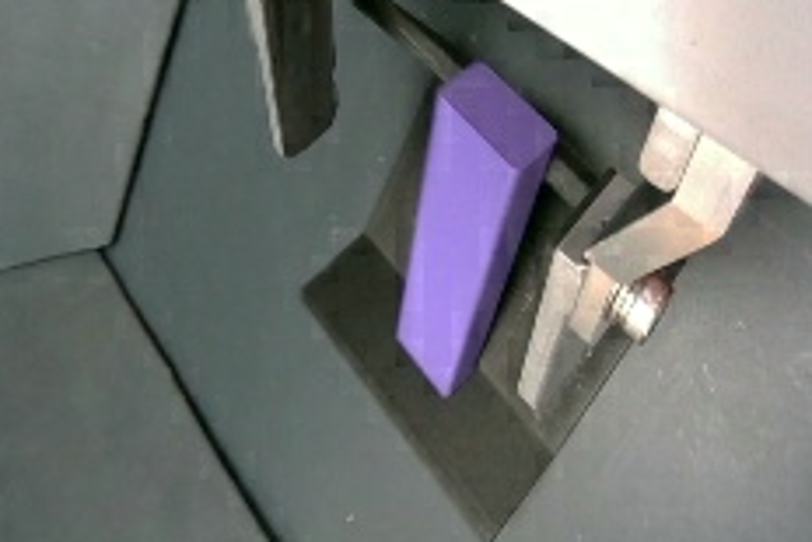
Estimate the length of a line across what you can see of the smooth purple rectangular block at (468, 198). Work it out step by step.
True size ≈ 9.7 cm
Edges: (413, 356), (507, 89)
Size in the image = √((507 − 413)² + (356 − 89)²) = 283 px
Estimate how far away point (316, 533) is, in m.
0.31
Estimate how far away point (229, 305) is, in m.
0.34
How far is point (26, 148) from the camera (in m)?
0.36
